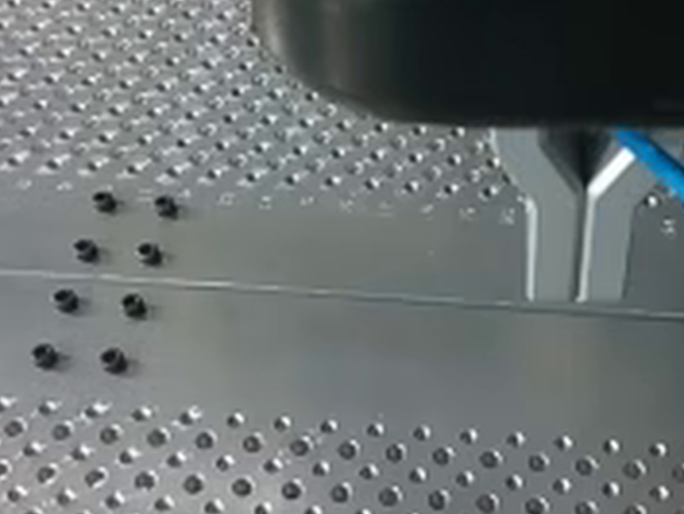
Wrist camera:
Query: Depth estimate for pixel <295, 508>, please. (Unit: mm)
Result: 484
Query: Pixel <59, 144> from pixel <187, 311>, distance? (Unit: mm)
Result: 132
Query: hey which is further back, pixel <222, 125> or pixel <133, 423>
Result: pixel <222, 125>
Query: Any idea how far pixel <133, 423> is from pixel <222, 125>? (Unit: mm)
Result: 179
